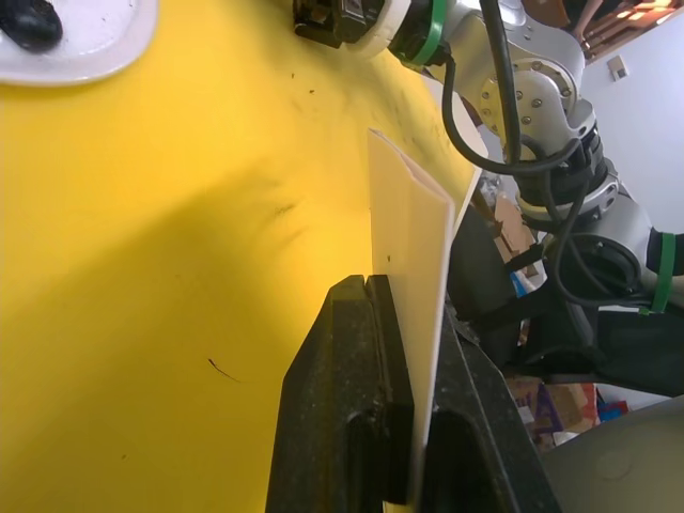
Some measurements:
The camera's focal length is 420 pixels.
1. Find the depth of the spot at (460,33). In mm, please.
About 233 mm.
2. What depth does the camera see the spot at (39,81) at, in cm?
About 10.3 cm.
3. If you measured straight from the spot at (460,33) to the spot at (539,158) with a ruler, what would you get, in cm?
About 9.2 cm.
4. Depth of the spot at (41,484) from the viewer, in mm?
About 84 mm.
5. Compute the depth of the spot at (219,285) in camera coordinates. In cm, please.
About 13.1 cm.
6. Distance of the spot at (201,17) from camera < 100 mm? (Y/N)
N.
